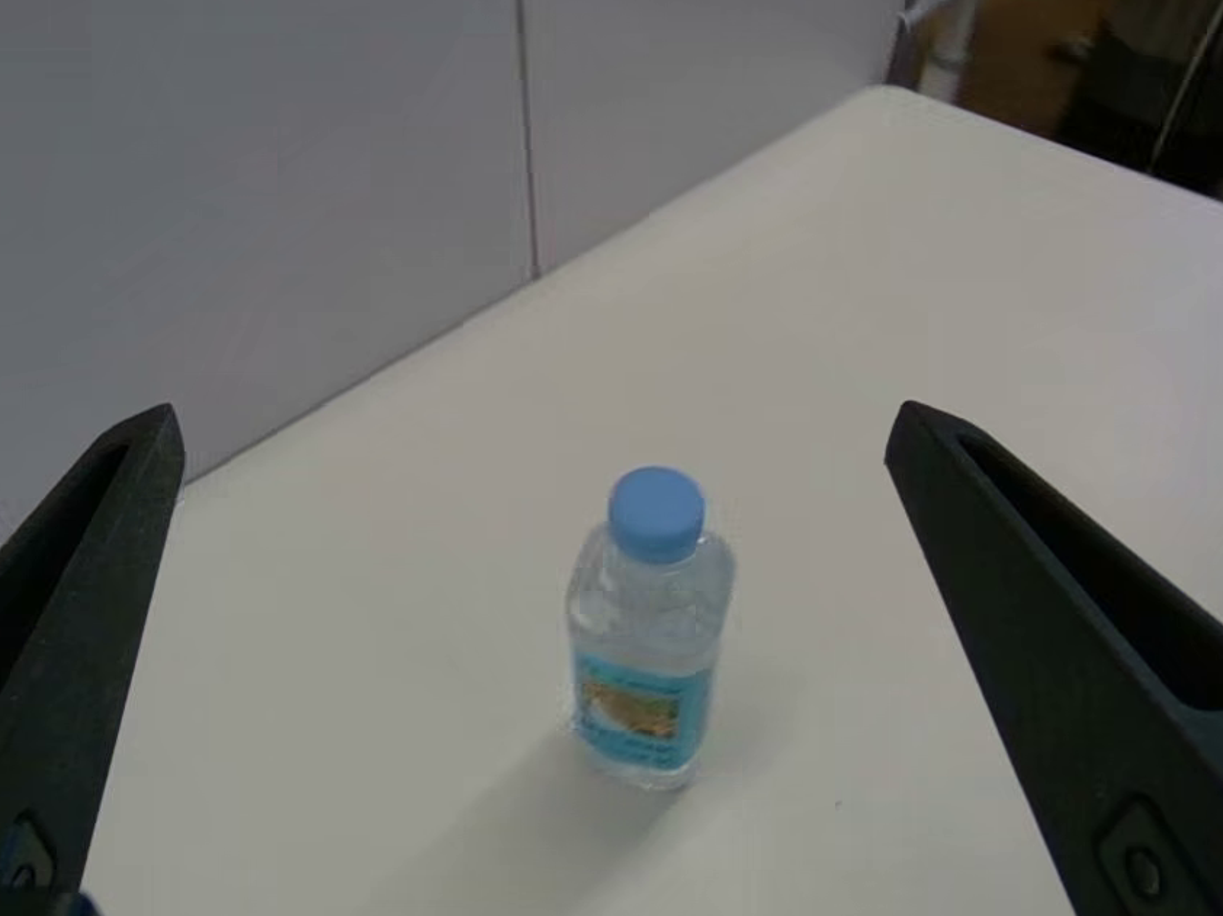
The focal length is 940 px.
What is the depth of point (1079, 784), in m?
0.083
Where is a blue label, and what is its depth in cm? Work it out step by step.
Location: (641, 712)
Edges: (575, 705), (705, 723)
Size in pixels = sqrt((705 - 575)^2 + (723 - 705)^2) = 131 px
True size ≈ 5.5 cm
Depth = focal length * true size / size in pixels = 940 * 5.5 / 131 = 39.5 cm
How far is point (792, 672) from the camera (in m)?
0.461
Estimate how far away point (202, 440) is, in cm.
57.4
